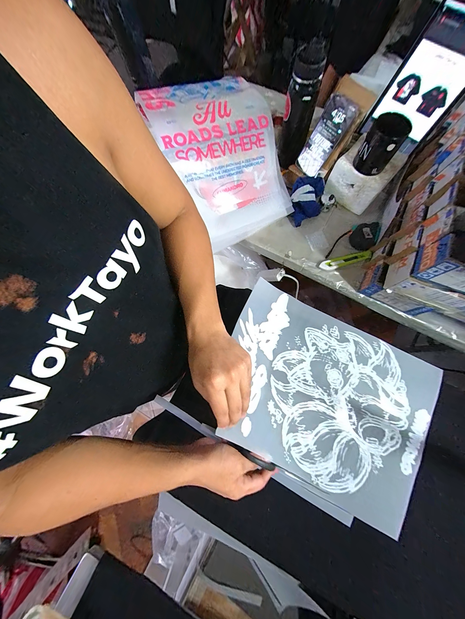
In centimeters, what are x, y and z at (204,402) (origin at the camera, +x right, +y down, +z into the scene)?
(-5.5, 18.1, 41.3)

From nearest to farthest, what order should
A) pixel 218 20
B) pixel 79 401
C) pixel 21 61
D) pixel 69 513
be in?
pixel 21 61 → pixel 79 401 → pixel 69 513 → pixel 218 20

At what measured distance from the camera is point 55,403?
188mm

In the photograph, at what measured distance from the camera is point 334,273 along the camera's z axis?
0.606 meters

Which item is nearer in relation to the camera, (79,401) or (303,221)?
(79,401)

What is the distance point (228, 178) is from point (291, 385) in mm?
569

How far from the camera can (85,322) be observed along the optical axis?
0.637 feet

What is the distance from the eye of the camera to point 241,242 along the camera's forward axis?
66.7 cm

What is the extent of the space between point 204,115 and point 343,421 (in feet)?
2.535

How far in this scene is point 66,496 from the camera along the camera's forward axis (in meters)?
0.244

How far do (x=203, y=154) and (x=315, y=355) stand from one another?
1.856 feet

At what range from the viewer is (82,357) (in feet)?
0.658

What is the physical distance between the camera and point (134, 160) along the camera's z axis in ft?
0.699

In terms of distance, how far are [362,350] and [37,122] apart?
1.702 ft

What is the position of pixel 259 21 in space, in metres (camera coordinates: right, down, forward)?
(0.224, -2.411, 1.767)

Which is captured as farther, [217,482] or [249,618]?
[249,618]

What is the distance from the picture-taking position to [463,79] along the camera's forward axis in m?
0.484

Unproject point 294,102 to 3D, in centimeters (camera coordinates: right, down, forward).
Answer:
(17.2, -57.8, 59.0)

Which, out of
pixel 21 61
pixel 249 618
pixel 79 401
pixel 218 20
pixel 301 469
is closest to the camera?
pixel 21 61

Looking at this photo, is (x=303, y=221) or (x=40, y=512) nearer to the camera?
(x=40, y=512)

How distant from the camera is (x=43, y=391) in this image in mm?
172

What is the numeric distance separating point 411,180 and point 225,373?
2.441 ft

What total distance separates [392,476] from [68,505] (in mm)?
486
